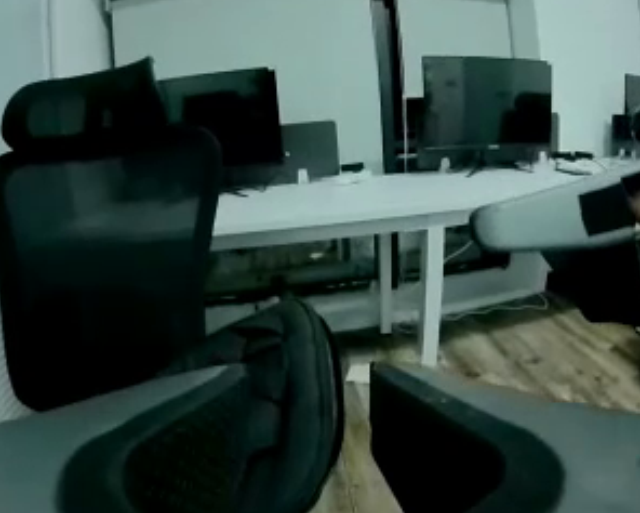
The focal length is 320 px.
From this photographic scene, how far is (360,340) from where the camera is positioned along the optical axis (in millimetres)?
1688

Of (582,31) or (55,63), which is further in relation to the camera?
(582,31)

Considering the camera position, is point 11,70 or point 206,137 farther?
point 11,70

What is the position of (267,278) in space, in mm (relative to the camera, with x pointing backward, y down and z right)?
(-2195, 150, -355)

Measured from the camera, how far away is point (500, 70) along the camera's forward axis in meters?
1.141

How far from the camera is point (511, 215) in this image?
155mm

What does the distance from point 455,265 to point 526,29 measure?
1508 mm

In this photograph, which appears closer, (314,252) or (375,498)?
(375,498)

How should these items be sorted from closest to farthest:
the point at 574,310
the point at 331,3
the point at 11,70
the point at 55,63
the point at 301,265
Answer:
the point at 11,70
the point at 55,63
the point at 331,3
the point at 574,310
the point at 301,265

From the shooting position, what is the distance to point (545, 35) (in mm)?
1346

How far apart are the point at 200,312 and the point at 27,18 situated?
4.124 ft

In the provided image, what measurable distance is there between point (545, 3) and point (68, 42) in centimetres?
243.1

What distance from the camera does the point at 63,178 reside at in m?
0.539

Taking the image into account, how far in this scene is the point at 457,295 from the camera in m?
1.853

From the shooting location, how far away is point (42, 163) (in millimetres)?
531

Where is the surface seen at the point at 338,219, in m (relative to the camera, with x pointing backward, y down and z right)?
(-0.874, -0.098, 0.050)

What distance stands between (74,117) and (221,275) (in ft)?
5.806

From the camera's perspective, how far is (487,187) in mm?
1082

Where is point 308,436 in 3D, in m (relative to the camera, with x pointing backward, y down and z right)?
(-0.249, 0.143, -0.008)

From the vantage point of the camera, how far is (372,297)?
1.933m

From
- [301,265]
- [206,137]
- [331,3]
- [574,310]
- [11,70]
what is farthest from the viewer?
[301,265]

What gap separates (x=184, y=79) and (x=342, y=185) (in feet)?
2.460

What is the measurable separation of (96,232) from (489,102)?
1.456 meters
